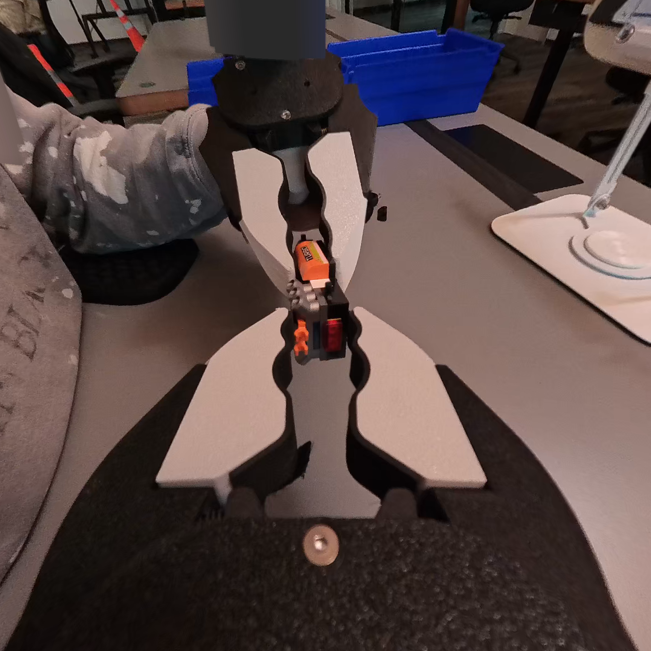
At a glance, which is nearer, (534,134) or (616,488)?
(616,488)

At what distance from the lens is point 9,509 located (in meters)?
0.188

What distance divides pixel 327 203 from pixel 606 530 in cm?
26.2

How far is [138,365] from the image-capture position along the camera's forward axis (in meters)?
0.283

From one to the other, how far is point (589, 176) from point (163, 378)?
631 millimetres

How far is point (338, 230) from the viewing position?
0.533ft

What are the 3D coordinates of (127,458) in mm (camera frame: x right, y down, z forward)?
(-44, 29, 66)

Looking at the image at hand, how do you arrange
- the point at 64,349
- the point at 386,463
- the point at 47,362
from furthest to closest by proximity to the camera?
the point at 64,349 → the point at 47,362 → the point at 386,463

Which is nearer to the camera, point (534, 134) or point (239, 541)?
point (239, 541)

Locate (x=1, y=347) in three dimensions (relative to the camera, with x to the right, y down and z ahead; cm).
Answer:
(-22.9, 1.5, 21.0)

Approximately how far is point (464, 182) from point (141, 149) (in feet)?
1.401

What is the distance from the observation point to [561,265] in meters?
0.336

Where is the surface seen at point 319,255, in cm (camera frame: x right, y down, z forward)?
(-0.3, -3.5, 15.4)

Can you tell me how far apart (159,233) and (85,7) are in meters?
5.966

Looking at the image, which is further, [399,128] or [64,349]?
[399,128]

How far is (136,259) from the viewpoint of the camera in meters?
0.350

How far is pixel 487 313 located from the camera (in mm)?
304

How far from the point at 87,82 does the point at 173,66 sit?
3.467 metres

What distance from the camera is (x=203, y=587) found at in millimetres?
44

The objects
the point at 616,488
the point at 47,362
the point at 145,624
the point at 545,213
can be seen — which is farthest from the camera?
the point at 545,213

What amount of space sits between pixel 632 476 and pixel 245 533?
281 millimetres

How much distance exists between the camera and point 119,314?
32.6 cm

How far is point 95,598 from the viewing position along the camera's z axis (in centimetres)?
4.3
